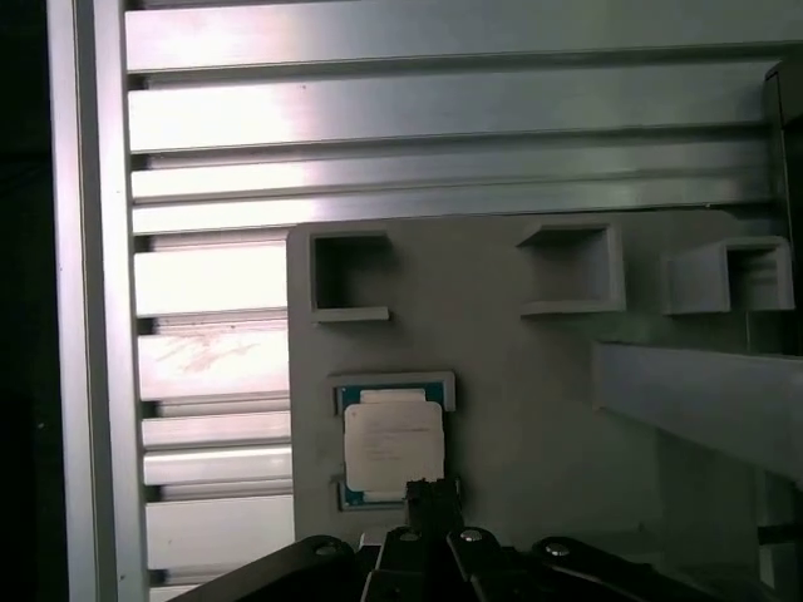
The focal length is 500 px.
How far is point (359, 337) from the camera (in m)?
0.23
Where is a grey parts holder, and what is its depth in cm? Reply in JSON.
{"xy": [718, 266], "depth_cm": 19.8}
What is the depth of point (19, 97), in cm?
104.3
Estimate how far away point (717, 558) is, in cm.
23.2
